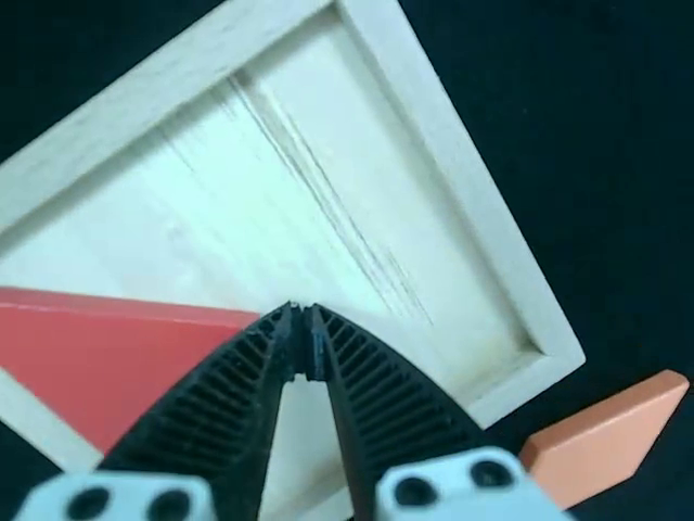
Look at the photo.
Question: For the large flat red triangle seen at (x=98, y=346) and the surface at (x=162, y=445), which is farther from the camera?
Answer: large flat red triangle seen at (x=98, y=346)

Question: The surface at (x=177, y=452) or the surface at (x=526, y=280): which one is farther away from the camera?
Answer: surface at (x=526, y=280)

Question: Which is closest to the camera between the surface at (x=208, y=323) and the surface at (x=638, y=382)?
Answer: surface at (x=208, y=323)

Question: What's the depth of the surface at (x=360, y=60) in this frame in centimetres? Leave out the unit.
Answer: 10.7

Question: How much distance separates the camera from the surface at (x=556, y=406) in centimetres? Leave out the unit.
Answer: 14.7

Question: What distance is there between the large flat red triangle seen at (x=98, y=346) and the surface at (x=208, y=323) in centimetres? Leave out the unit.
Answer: 2.6

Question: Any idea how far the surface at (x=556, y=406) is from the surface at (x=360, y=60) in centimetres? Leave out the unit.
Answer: 11.3

